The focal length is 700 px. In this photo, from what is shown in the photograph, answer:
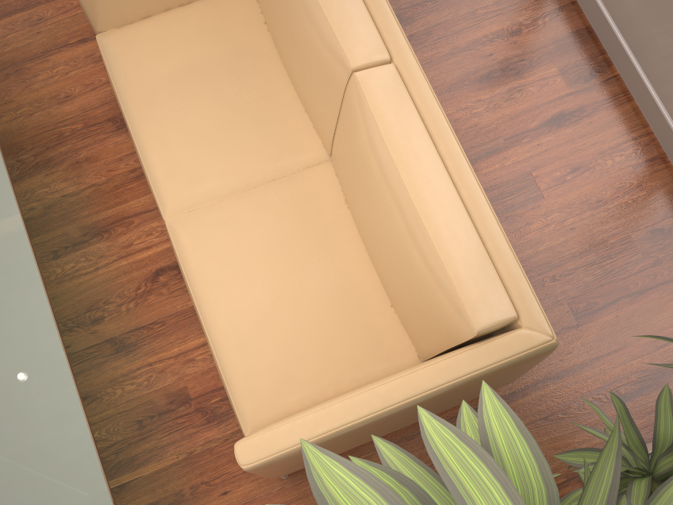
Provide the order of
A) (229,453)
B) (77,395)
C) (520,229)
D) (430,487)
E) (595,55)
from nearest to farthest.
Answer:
(430,487) → (77,395) → (229,453) → (520,229) → (595,55)

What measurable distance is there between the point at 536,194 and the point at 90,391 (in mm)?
1838

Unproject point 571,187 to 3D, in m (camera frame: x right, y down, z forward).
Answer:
(0.91, -0.24, 2.77)

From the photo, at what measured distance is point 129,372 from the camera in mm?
2539

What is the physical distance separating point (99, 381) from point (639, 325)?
199 cm

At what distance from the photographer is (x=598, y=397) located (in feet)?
8.15

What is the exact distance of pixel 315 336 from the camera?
2.15m

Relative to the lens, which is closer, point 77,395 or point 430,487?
point 430,487

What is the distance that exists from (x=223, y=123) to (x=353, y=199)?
1.82ft

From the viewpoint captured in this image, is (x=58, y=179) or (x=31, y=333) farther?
(x=58, y=179)

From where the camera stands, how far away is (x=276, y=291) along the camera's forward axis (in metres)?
2.19

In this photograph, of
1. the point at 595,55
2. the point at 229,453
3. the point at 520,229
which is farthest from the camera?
the point at 595,55

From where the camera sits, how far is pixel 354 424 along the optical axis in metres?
1.69

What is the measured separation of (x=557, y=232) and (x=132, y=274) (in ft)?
5.34

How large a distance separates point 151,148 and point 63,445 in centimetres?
101

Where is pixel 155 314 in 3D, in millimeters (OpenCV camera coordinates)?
(-680, 231, 2614)

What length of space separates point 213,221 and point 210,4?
2.72 ft

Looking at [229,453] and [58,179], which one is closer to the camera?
[229,453]

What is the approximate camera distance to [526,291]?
179 centimetres

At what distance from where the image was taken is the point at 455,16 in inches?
120

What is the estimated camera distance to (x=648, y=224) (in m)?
2.71

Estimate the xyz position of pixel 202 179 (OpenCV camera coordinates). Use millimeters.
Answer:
(-441, -239, 2340)

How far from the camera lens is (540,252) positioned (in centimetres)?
268
